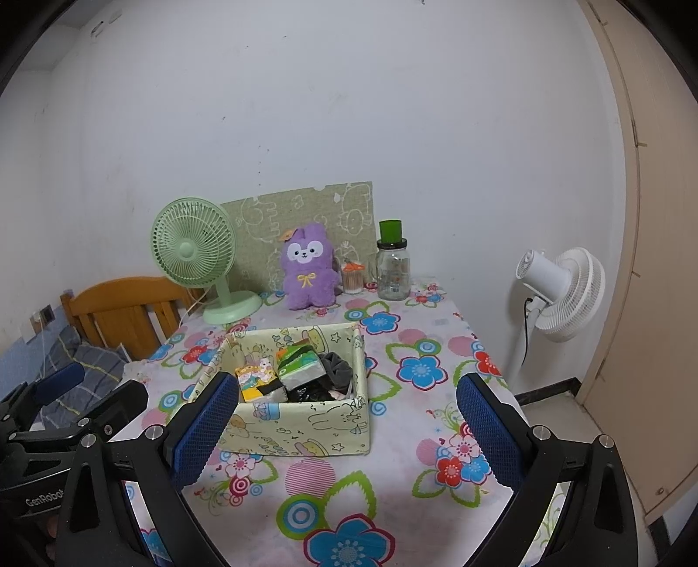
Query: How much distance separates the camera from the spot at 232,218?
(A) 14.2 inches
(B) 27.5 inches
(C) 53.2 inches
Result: B
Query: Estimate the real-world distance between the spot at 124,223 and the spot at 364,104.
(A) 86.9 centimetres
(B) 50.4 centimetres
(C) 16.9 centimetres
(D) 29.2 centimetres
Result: A
